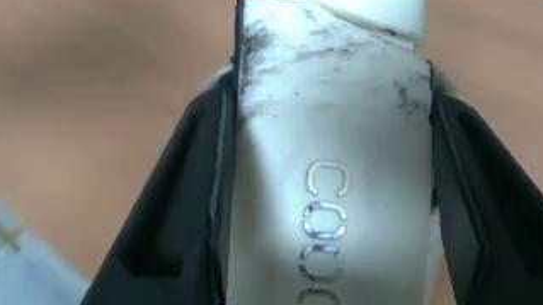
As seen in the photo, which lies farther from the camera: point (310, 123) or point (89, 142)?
Point (89, 142).

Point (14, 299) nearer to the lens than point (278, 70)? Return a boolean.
False

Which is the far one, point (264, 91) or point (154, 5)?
Point (154, 5).

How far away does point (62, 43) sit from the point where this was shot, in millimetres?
677 mm.

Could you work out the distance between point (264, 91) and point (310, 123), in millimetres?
13 mm.

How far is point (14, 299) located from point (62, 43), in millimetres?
937 mm.

